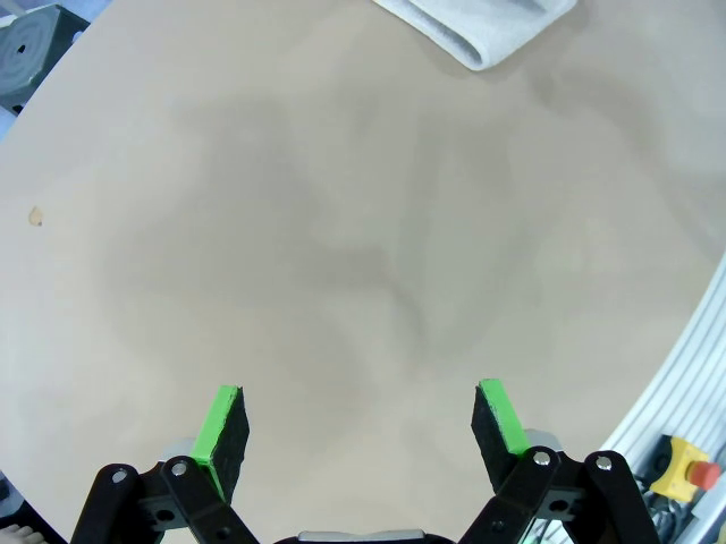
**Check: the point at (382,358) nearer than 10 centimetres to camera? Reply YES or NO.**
NO

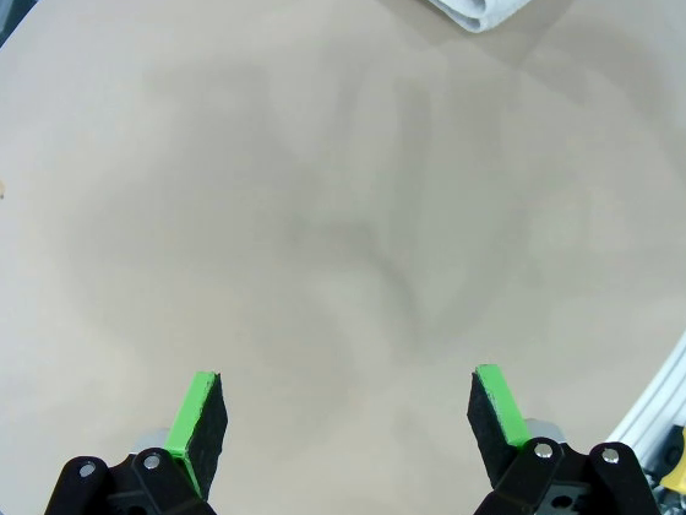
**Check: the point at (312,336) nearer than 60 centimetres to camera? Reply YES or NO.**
YES

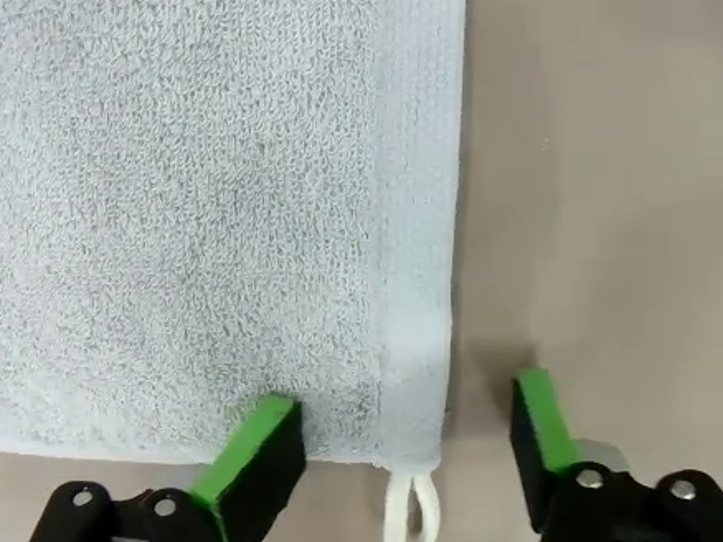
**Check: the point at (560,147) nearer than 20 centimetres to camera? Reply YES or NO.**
YES

